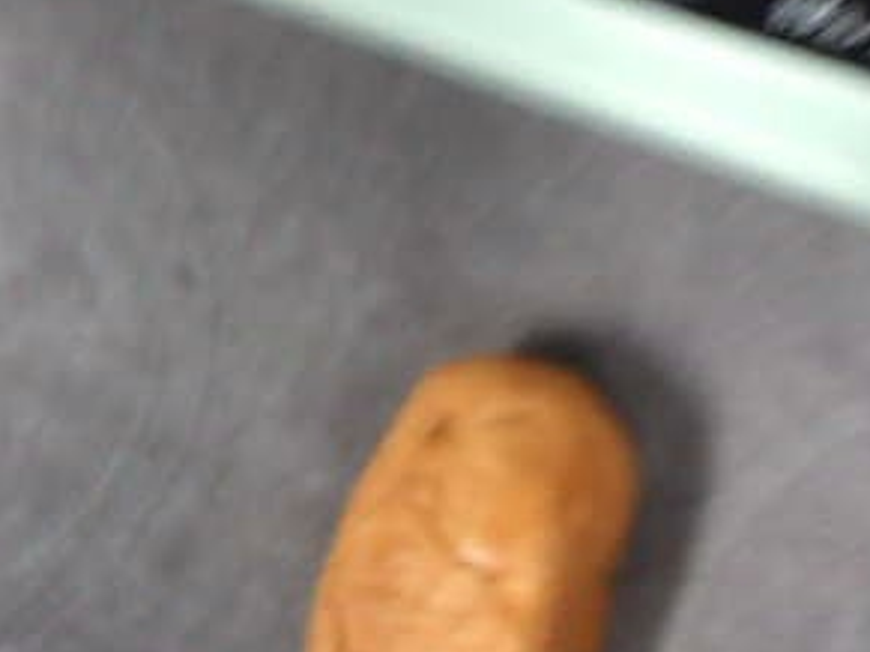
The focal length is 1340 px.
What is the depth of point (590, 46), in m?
0.229
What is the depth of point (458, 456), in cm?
24.2
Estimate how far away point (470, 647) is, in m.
0.237
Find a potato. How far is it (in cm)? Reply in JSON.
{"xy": [458, 605], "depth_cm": 23.7}
